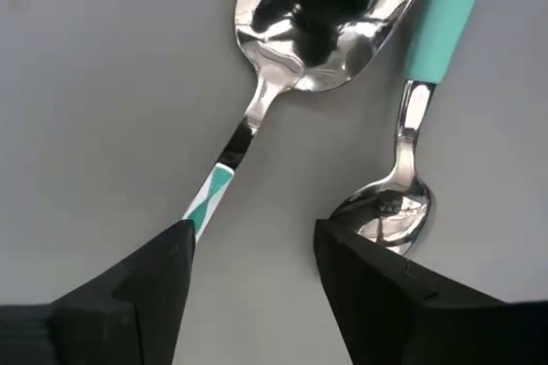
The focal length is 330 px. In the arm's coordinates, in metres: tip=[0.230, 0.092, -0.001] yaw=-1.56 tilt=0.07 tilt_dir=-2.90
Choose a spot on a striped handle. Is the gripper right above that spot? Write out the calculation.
Striped handle: at (201, 212)
Going straight down, the gripper lands at: (259, 222)
Offset right in the picture ~ -0.020 m
Offset up in the picture ~ 0.006 m
Picture right, in the arm's axes = (cos(yaw), sin(yaw)) = (cos(-1.56), sin(-1.56)) = (0.011, -1.000)
Picture up, in the arm's axes = (-sin(yaw), cos(yaw)) = (1.000, 0.011)
Move = offset right * picture right + offset up * picture up = -0.020 * (0.011, -1.000) + 0.006 * (1.000, 0.011) = (0.006, 0.020) m
Goal = tip + move = (0.230, 0.092) + (0.006, 0.020) = (0.236, 0.112) m
Length of the move = sqrt(0.006**2 + 0.020**2) = 0.021 m
Lined up (within 0.02 m)? 0.021 >= 0.02, so no
